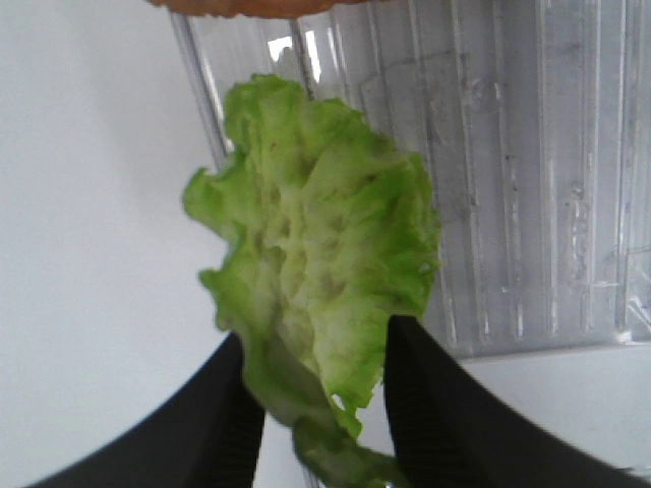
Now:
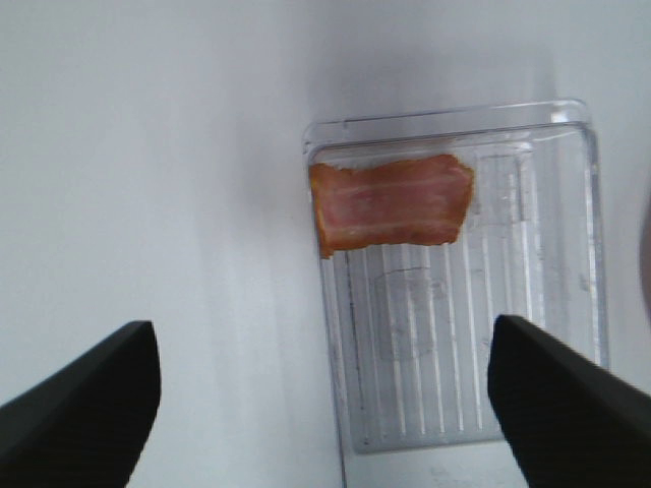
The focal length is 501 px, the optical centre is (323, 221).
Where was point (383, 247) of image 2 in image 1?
[372, 14]
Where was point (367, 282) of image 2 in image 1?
[344, 91]
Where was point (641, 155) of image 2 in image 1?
out of view
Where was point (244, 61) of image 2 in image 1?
out of view
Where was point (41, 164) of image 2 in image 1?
out of view
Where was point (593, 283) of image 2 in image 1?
out of view
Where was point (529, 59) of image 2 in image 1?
out of view
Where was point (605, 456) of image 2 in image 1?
on the gripper
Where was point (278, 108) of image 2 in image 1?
out of view
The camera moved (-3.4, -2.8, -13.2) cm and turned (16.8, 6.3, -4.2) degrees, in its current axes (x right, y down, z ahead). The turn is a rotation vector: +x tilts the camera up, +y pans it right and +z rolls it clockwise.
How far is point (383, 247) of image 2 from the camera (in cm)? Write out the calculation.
Match in image 1: (372, 14)
Lens distortion: small
With the camera's turn undone = (372, 14) rotated by (-16.8, -6.3, 4.2) degrees = (324, 174)
Disparity in y = 174 - 247 = -73 px
Pixels from centre = 174 - 221 = -47 px
Depth = (focal length * move down - pixels from centre * move ahead) / disparity = (501 * (-2.8) - (-47) * (-13.2)) / (-73) = (-1402.8 - 620.4) / (-73) = -2023.2 / (-73) = 27.7 cm
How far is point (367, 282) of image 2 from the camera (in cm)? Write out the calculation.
Match in image 1: (344, 91)
Lens distortion: small
With the camera's turn undone = (344, 91) rotated by (-16.8, -6.3, 4.2) degrees = (293, 241)
Disparity in x = 293 - 367 = -74 px
Pixels from centre = 293 - 323 = -30 px
Depth = (focal length * move right - pixels from centre * move ahead) / disparity = (501 * (-3.4) - (-30) * (-13.2)) / (-74) = (-1703.4 - 396) / (-74) = -2099.4 / (-74) = 28.4 cm
